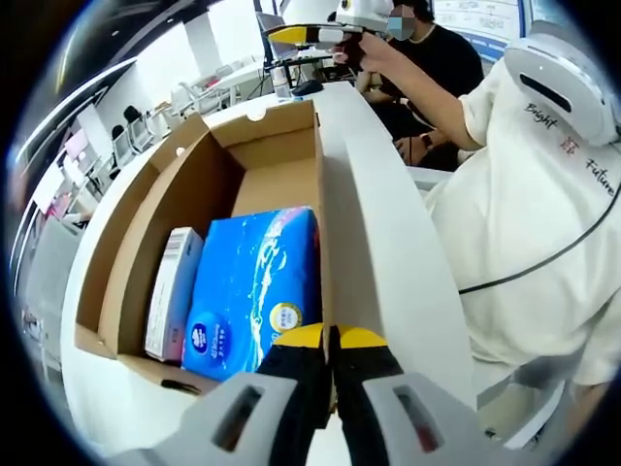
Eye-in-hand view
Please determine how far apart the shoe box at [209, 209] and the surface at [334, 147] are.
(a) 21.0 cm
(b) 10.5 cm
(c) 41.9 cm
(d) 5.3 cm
(a) 21.0 cm
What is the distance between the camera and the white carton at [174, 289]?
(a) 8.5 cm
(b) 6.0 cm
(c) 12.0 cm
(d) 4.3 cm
(c) 12.0 cm
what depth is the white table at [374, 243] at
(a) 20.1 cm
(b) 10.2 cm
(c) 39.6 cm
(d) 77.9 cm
(a) 20.1 cm
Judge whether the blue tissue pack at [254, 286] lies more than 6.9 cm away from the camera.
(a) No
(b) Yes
(b) Yes
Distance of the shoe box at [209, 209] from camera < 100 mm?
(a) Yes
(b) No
(b) No
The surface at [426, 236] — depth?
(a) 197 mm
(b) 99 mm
(a) 197 mm
